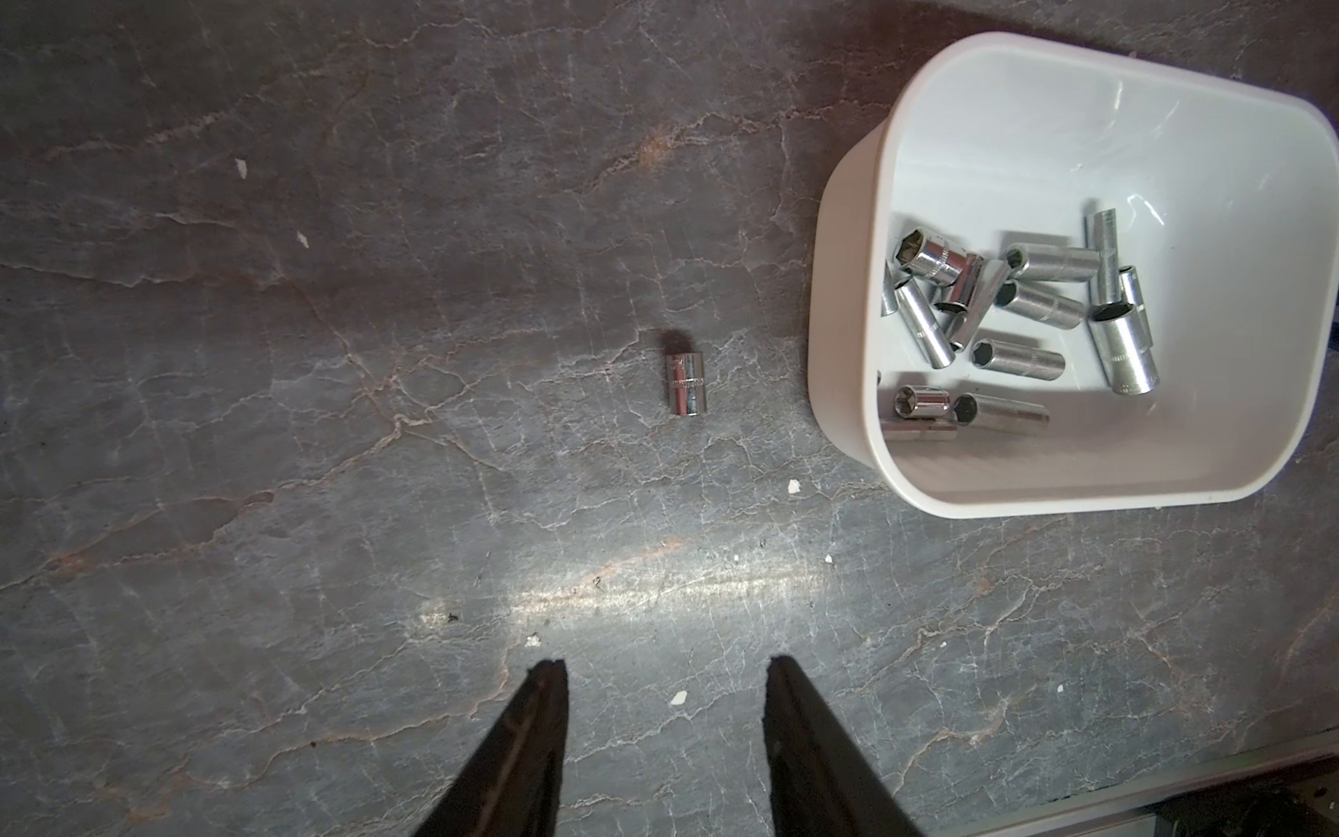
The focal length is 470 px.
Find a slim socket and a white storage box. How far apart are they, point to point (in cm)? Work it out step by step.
Slim socket: at (997, 356), depth ≈ 24.4 cm
White storage box: at (1029, 132), depth ≈ 21.7 cm
Gap in the image plane ≈ 9.4 cm
Depth gap = 24.4 − 21.7 = 2.7 cm
Straight-line distance = √(gap in the image plane² + depth gap²) = √(9.4² + 2.7²) = 9.8 cm
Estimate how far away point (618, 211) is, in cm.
20.5
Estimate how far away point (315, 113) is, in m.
0.177
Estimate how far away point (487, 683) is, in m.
0.217
